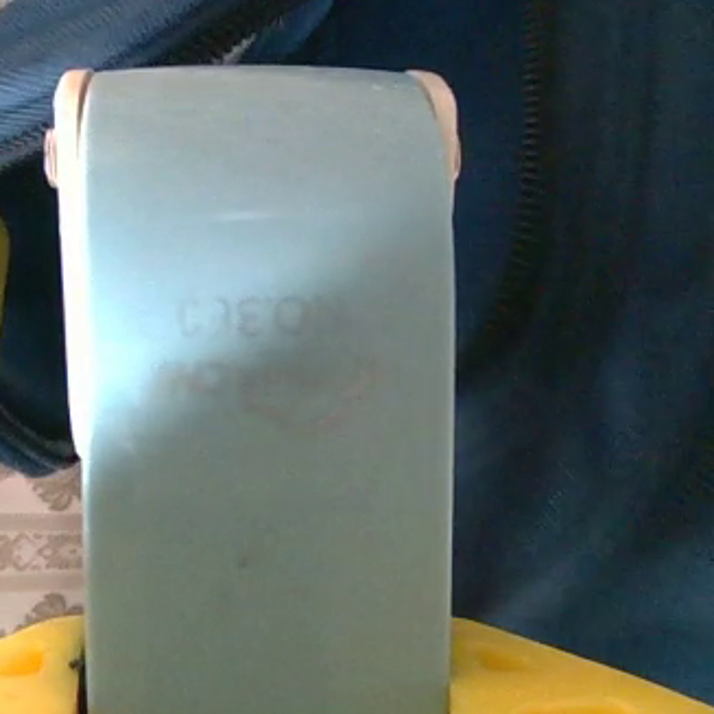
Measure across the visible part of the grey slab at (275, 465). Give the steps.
Real span ≈ 3.1 cm
Opposite edges: (81, 465), (450, 465)
Span in the image = 450 - 81 = 369 px
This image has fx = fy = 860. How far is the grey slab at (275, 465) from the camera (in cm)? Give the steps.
Distance from the camera = focal length * real span / span in the image = 860 * 3.1 / 369 = 7.2 cm
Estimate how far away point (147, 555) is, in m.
0.071
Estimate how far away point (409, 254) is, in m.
0.073
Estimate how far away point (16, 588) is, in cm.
74.1
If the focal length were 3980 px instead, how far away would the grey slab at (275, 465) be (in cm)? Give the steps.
Distance from the camera = focal length * real span / span in the image = 3980 * 3.1 / 369 = 33.4 cm
